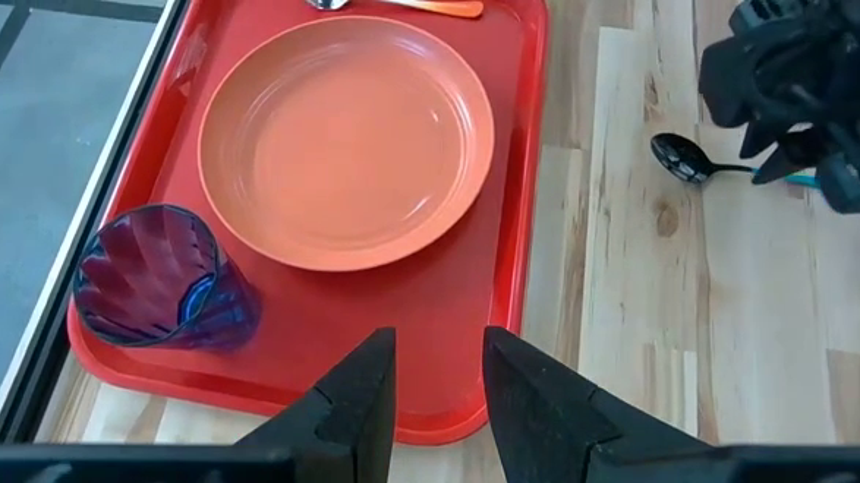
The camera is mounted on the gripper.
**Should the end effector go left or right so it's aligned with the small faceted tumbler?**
left

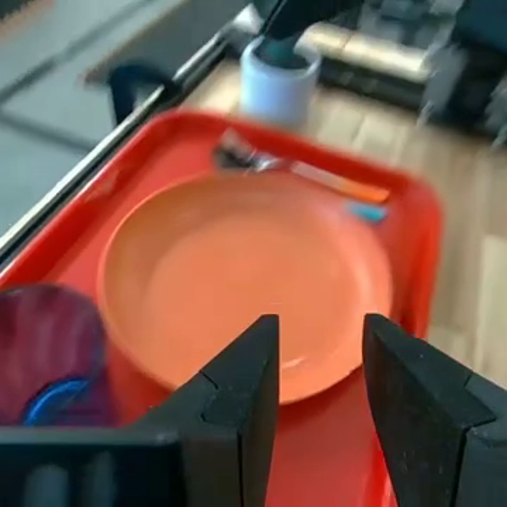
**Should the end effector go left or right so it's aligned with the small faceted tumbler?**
left

